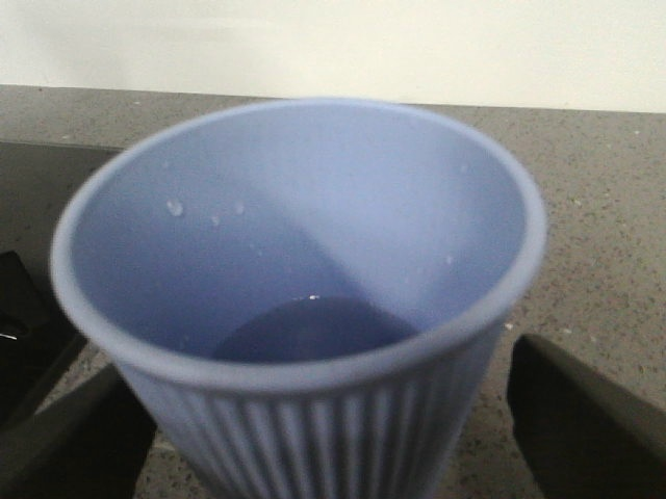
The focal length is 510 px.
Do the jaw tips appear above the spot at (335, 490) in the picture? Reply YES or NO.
YES
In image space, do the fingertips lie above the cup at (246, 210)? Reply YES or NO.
NO
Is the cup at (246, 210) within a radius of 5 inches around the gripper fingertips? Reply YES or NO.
YES
